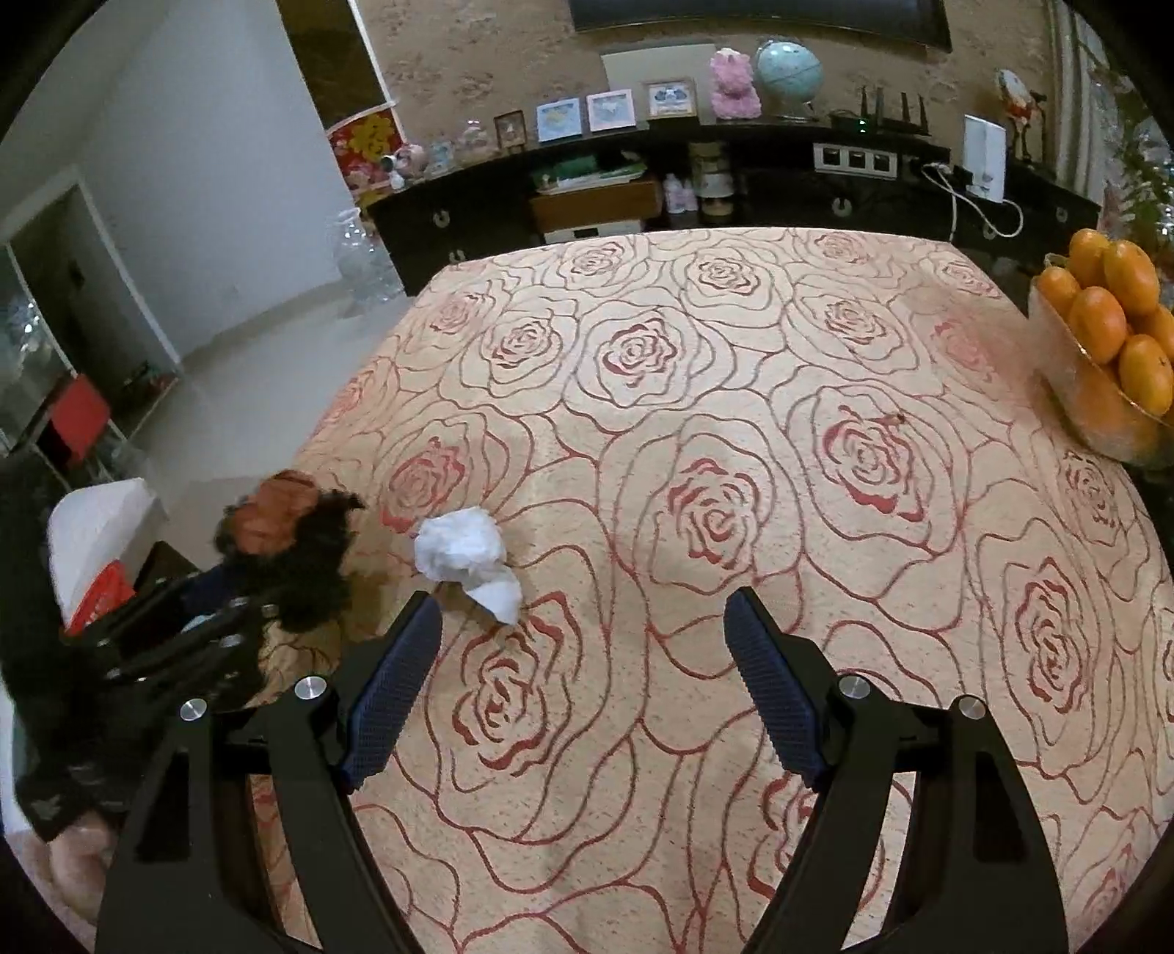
> How broad is the white tissue?
[A] 1.0 cm [B] 0.5 cm [C] 3.3 cm [D] 1.8 cm
C
